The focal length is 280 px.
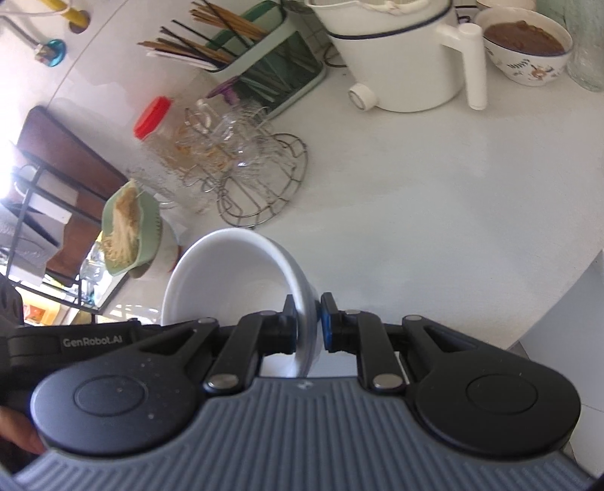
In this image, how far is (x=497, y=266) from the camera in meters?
0.22

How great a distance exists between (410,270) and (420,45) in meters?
0.24

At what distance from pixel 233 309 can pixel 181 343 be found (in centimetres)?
10.9

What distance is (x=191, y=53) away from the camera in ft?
1.10

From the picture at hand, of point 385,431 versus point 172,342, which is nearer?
point 385,431

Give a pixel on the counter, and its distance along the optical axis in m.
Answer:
[433, 196], 0.280 m

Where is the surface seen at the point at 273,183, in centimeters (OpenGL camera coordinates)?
(-4.8, 7.2, -40.2)

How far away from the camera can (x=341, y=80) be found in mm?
435

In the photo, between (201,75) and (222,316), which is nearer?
(222,316)

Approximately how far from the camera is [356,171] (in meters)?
0.34

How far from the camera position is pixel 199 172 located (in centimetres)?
39.5

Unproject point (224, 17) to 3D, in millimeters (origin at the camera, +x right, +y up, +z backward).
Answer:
(-114, 298, -290)

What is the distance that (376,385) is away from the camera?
0.05m

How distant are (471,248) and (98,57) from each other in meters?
0.64

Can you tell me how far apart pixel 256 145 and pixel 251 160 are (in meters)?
0.02

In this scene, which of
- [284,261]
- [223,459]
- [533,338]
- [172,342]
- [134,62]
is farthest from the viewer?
[134,62]

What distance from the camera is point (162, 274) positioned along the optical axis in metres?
0.42

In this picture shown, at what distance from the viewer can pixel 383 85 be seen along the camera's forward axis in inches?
11.98
